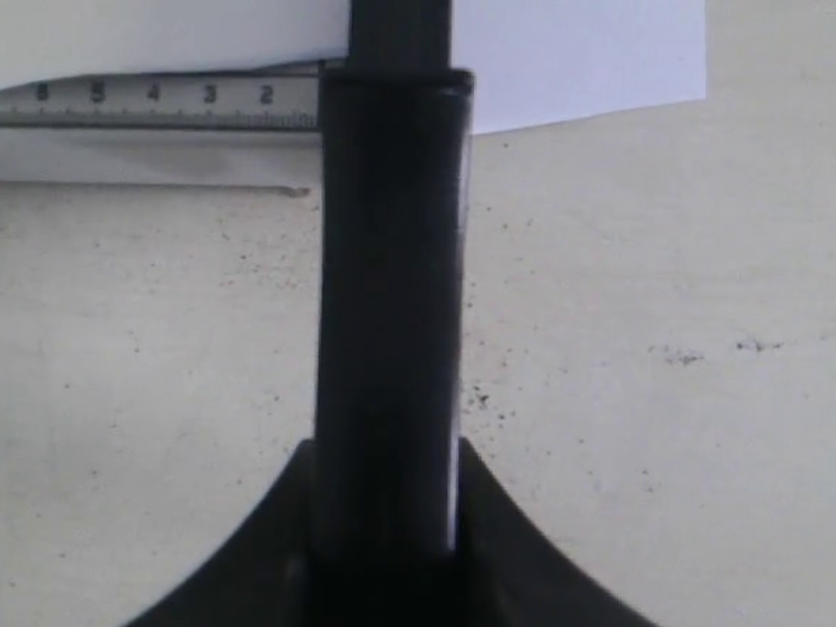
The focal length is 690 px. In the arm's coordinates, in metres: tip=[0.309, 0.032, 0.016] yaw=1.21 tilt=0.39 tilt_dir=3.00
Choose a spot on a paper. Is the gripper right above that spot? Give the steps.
Paper: at (547, 59)
Going straight down, the gripper lands at: (381, 491)
Error right in the image: about 0.032 m
Error up in the image: about 0.088 m
Image right, in the arm's axes = (cos(yaw), sin(yaw)) = (cos(1.21), sin(1.21)) = (0.353, 0.936)
Image up, in the arm's axes = (-sin(yaw), cos(yaw)) = (-0.936, 0.353)
Move = error right * image right + error up * image up = 0.032 * (0.353, 0.936) + 0.088 * (-0.936, 0.353) = (-0.071, 0.061) m
Goal = tip + move = (0.309, 0.032) + (-0.071, 0.061) = (0.238, 0.093) m
Distance to move = sqrt((-0.071)^2 + 0.061^2) = 0.094 m
Lined up (within 0.02 m)? 0.094 >= 0.02, so no
